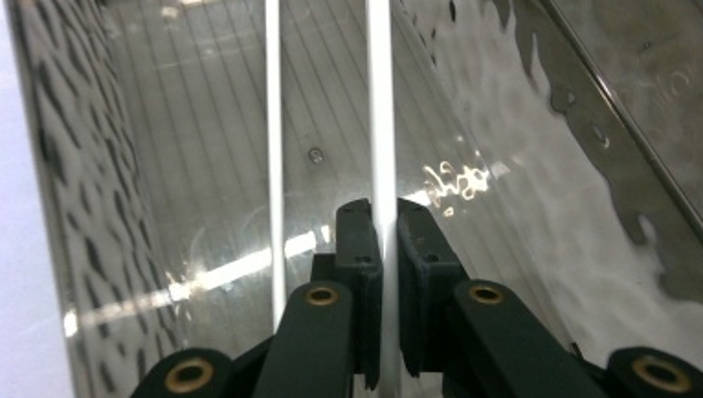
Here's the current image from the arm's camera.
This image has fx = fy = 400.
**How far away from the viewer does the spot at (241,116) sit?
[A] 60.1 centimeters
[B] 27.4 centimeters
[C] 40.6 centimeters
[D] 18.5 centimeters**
[D]

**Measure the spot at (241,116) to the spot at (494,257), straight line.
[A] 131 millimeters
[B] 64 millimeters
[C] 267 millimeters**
[A]

